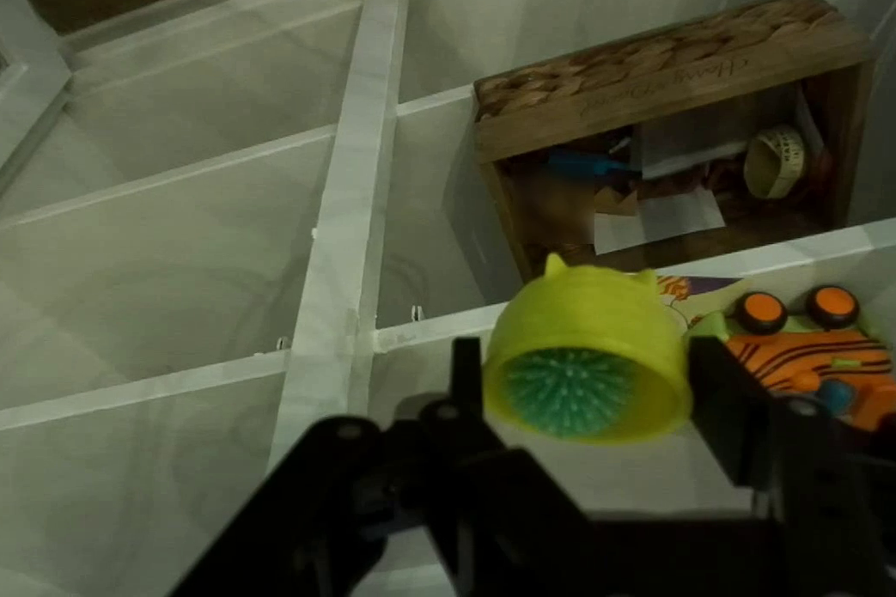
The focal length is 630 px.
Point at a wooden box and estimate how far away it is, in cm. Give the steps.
Location: (781, 41)
Edge pixels: (494, 196), (868, 96)
Apparent size = √((868 − 494)² + (196 − 96)²) = 387 px
Real size ≈ 29.4 cm
Distance = focal length × real size / apparent size = 630 × 29.4 / 387 = 47.9 cm
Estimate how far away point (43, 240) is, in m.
0.727
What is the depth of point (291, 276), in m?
0.780
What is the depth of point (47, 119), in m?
0.888
